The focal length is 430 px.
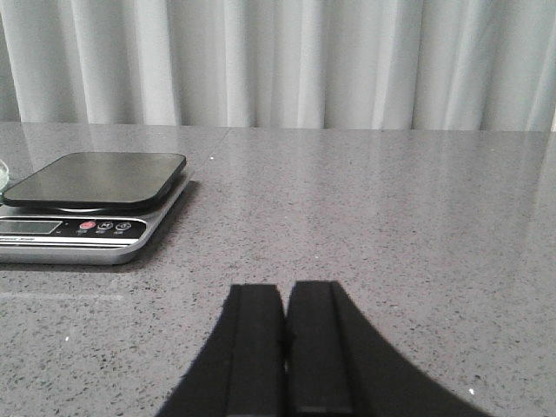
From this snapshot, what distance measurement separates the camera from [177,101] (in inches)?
31.23

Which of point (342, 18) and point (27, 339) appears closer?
point (27, 339)

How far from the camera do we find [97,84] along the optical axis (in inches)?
31.22

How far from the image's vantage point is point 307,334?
0.089 meters

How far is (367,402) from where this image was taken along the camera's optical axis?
66 mm

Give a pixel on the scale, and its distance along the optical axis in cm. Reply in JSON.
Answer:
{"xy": [88, 202], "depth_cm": 36.3}

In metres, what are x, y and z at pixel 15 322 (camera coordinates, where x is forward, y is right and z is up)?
(0.271, -0.164, -0.078)

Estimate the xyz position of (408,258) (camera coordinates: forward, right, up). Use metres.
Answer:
(0.352, 0.109, -0.049)

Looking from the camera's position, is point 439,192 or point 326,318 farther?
point 439,192

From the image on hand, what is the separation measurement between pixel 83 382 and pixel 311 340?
191 mm

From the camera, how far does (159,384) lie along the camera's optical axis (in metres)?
0.228

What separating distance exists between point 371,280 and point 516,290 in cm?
10.3

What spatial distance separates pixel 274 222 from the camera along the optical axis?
41.2cm

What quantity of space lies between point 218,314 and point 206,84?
23.62 inches

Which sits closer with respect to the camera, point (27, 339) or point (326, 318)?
point (326, 318)

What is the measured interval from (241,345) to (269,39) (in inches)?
29.13

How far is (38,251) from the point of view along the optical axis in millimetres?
321

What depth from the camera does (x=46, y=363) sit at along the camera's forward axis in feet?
0.788
